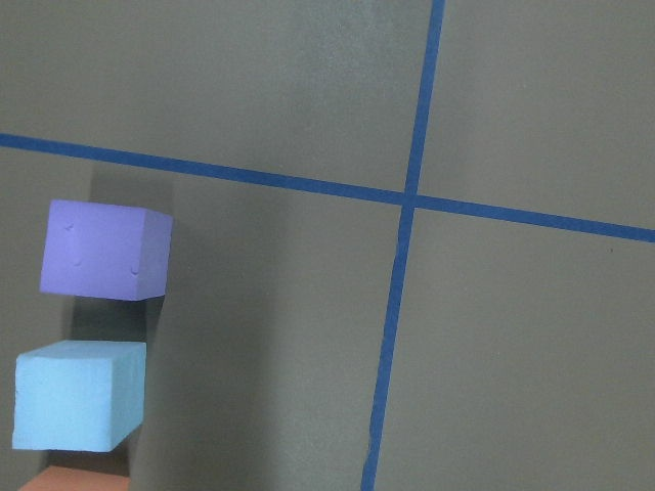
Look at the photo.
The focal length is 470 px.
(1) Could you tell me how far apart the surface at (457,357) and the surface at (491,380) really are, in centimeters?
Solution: approximately 3.2 cm
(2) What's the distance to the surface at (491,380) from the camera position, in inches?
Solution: approximately 14.4 in
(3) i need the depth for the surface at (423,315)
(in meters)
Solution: approximately 0.366 m
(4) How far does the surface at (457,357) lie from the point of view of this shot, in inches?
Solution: approximately 14.4 in
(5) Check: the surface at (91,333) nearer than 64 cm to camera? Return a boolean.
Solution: true
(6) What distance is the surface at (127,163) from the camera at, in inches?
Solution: approximately 14.2 in
